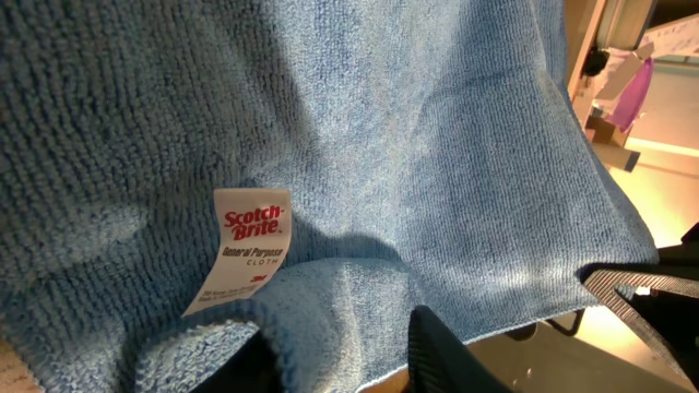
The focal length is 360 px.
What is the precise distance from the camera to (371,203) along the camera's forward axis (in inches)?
6.71

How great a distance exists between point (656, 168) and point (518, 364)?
2.025 m

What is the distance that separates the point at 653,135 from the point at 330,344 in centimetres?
359.5

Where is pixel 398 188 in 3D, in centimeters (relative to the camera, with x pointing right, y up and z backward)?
(2.4, 0.5, -18.7)

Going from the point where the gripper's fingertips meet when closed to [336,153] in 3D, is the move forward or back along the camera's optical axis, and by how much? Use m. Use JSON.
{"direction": "forward", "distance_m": 0.038}

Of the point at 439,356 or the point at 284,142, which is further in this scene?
the point at 284,142

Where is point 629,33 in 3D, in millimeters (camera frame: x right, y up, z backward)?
(812, 480, -1027)

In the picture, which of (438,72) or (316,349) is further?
(438,72)

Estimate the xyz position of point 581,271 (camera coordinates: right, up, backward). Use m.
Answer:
(0.122, -0.039, -0.187)

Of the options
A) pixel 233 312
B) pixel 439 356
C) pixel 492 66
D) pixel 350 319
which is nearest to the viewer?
pixel 439 356

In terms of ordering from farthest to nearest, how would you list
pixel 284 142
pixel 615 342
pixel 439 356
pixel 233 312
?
pixel 615 342, pixel 284 142, pixel 233 312, pixel 439 356

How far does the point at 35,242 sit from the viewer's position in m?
0.060

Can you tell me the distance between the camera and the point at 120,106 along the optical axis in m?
0.065

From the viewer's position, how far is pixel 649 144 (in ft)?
9.169

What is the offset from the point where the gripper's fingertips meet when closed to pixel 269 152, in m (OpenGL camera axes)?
(-0.023, 0.047, -0.009)

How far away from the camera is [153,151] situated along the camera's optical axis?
0.237 ft

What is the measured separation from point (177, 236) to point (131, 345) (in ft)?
0.086

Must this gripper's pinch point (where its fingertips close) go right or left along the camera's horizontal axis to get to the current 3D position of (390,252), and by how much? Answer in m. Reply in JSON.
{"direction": "right", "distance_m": 0.022}

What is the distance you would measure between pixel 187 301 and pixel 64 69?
5.7 centimetres

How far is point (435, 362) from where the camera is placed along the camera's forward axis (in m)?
0.066

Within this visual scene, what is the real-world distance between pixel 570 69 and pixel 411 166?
104.8cm

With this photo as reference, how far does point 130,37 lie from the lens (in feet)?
0.214

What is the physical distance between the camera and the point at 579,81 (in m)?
1.103

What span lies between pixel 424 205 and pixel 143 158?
0.151 meters

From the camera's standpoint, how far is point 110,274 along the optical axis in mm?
75

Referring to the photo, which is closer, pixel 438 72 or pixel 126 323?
pixel 126 323

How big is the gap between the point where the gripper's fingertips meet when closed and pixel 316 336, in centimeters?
1.1
